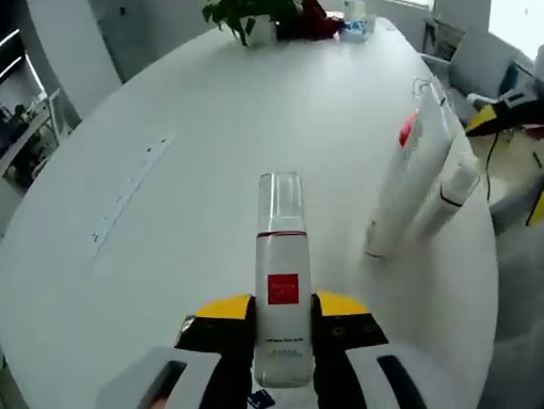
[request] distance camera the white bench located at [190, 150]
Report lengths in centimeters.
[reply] 37.0 centimeters
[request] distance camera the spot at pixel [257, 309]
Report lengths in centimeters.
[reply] 10.1 centimeters
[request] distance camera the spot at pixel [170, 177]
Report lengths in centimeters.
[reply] 33.8 centimeters
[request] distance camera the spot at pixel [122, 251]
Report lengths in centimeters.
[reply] 26.9 centimeters
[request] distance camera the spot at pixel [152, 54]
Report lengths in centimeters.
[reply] 211.7 centimeters
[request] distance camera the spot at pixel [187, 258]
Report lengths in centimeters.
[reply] 25.5 centimeters
